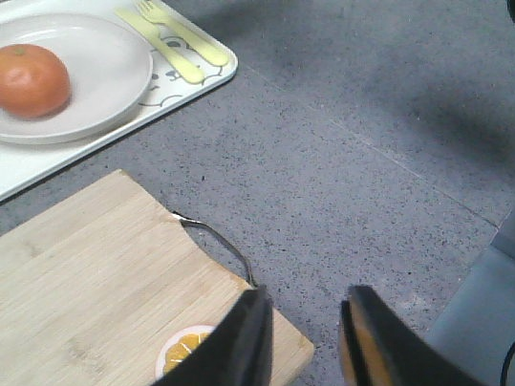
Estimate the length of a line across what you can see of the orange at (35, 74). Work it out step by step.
Real size ≈ 6.7 cm
Edges: (35, 45), (35, 117)
Apparent size = 117 - 45 = 72 px
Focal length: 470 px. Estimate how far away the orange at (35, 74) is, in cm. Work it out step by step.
Depth = focal length * real size / apparent size = 470 * 6.7 / 72 = 43.7 cm
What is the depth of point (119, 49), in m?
0.53
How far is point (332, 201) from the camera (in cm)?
44.8
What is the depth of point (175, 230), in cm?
39.0
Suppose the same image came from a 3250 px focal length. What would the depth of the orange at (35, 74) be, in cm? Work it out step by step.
Depth = focal length * real size / apparent size = 3250 * 6.7 / 72 = 302.4 cm
